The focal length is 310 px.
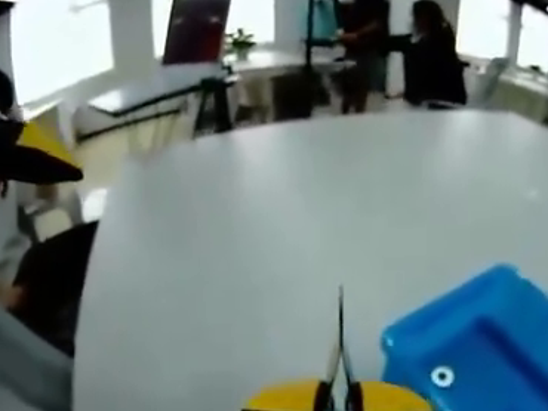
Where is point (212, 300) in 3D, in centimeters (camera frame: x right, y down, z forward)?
(-5.5, 8.0, 25.7)

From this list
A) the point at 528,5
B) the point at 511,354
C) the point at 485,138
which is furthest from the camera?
the point at 528,5

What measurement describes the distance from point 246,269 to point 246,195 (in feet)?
0.459

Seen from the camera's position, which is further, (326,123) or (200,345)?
(326,123)

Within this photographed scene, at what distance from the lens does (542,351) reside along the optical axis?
0.142m

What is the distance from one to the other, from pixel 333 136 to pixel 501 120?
0.596 meters

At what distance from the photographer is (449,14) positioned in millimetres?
2688

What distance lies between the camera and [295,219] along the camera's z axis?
0.353 m

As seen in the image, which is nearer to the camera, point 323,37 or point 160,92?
point 160,92

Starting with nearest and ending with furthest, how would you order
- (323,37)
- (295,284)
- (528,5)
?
(295,284), (323,37), (528,5)

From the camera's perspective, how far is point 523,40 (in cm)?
342.8

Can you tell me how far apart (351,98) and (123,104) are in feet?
6.426

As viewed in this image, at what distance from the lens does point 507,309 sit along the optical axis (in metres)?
0.175

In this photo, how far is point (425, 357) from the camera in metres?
0.181

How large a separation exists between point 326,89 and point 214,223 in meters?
2.049

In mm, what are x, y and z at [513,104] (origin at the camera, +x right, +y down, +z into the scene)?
(2410, -1132, 2442)

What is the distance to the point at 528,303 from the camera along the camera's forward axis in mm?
159

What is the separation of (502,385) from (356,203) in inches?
10.43

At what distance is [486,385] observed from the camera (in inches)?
5.94

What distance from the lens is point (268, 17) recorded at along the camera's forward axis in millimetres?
3622

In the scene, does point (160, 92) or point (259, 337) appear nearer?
point (259, 337)

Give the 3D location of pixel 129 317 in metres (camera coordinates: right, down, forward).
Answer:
(-0.132, 0.094, 0.246)

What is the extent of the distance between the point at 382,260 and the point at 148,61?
14.120ft
